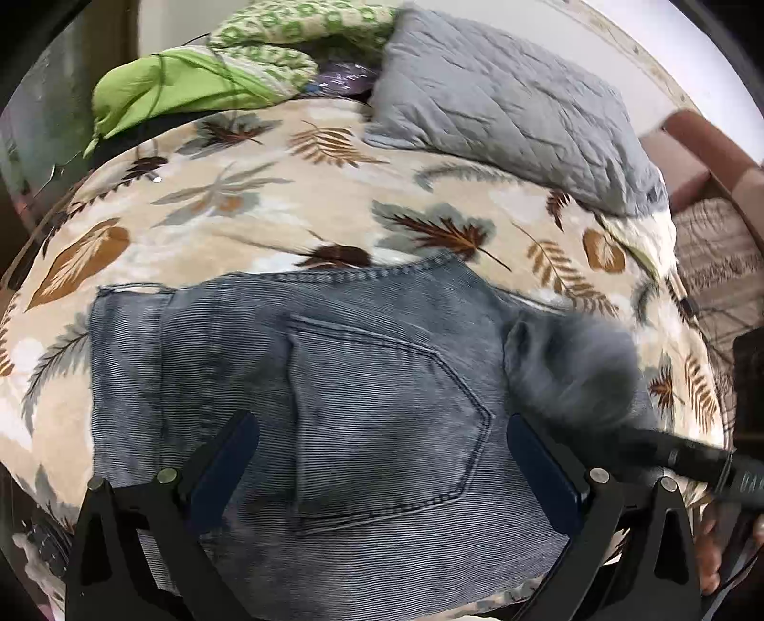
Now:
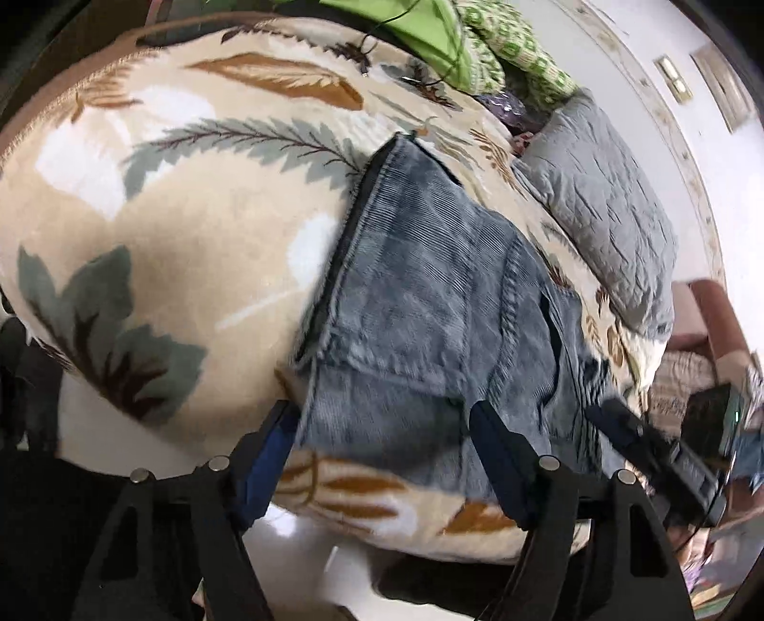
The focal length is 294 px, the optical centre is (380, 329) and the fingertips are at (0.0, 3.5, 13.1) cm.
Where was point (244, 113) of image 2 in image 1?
[53, 336]
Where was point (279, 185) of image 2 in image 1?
[73, 386]
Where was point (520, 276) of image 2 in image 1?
[226, 350]
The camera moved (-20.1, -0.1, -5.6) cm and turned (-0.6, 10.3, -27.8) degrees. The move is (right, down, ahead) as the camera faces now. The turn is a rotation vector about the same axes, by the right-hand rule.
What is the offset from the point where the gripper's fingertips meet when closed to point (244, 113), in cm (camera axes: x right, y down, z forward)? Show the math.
Match in image 1: (53, 336)
Lens distortion: too large to triangulate
Estimated depth ≈ 13.9 cm
Right of the camera ≈ -9.0 cm
Down from the camera ≈ -14.2 cm
Offset = (right, down, depth) - fingertips = (-9.0, -14.2, 13.9) - (0.0, 3.5, 13.1) = (-9.0, -17.7, 0.8) cm
Between the fingers? no
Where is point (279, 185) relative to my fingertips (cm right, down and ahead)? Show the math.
Match in image 1: (73, 386)
Lens distortion: too large to triangulate
Estimated depth ≈ 13.8 cm
Right of the camera ≈ -5.5 cm
Down from the camera ≈ -7.8 cm
Offset = (right, down, depth) - fingertips = (-5.5, -7.8, 13.8) - (0.0, 3.5, 13.1) = (-5.5, -11.3, 0.7) cm
Between the fingers? no
